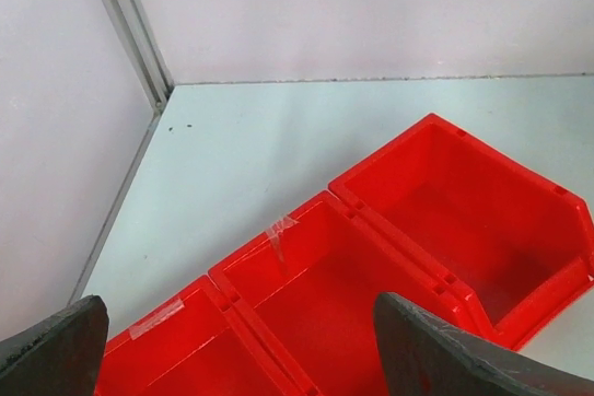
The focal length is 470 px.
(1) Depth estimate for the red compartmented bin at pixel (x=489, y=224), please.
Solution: 0.41 metres
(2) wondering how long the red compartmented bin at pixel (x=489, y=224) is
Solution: 0.18 metres
